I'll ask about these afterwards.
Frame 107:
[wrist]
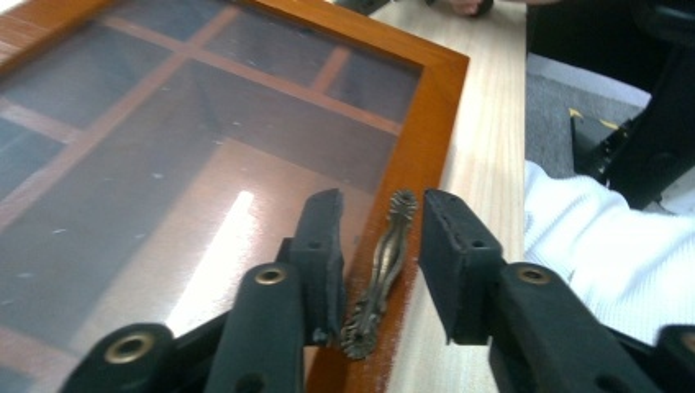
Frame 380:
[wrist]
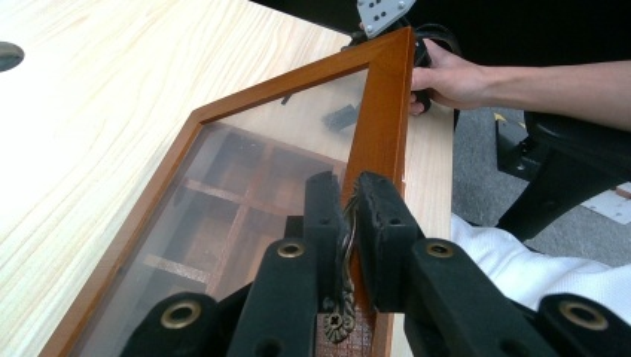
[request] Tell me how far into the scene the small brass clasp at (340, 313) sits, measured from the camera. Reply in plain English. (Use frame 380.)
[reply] The depth at the small brass clasp at (340, 313) is 0.086 m.
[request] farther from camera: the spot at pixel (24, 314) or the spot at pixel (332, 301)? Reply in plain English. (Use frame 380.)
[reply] Measured from the camera, the farther of the spot at pixel (24, 314) and the spot at pixel (332, 301) is the spot at pixel (24, 314).
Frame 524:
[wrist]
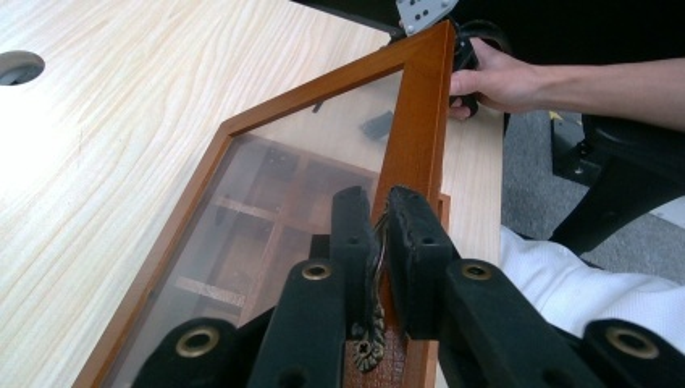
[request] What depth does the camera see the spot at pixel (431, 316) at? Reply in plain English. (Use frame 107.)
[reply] The image puts the spot at pixel (431, 316) at a depth of 0.173 m.
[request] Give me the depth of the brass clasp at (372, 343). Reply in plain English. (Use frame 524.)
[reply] The brass clasp at (372, 343) is at a depth of 0.087 m.
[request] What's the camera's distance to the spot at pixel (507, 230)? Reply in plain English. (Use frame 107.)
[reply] The z-distance from the camera to the spot at pixel (507, 230) is 0.213 m.
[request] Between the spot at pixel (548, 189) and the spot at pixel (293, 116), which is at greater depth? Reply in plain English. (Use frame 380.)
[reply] Looking at the spot at pixel (548, 189) and the spot at pixel (293, 116), the one further back is the spot at pixel (548, 189).
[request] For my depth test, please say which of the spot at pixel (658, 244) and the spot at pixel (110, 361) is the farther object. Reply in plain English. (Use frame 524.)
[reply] Between the spot at pixel (658, 244) and the spot at pixel (110, 361), the one lying at greater depth is the spot at pixel (658, 244).
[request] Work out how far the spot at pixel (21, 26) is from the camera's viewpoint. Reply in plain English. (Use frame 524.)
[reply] The spot at pixel (21, 26) lies at roughly 0.376 m from the camera.
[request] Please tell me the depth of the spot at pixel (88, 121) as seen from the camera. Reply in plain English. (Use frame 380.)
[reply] Relative to the camera, the spot at pixel (88, 121) sits at a depth of 0.322 m.
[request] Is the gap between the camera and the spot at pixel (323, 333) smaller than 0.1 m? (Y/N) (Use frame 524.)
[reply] Y
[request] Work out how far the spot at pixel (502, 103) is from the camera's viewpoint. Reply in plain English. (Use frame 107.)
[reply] Seen from the camera, the spot at pixel (502, 103) lies at a depth of 0.277 m.
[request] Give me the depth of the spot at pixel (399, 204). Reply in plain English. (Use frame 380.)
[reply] The camera is separated from the spot at pixel (399, 204) by 0.087 m.
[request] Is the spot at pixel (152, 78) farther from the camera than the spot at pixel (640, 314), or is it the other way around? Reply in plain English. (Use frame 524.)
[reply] For the spot at pixel (152, 78) versus the spot at pixel (640, 314), the deeper object is the spot at pixel (152, 78).
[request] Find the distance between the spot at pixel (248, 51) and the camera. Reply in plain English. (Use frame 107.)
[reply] The distance between the lens and the spot at pixel (248, 51) is 0.203 m.
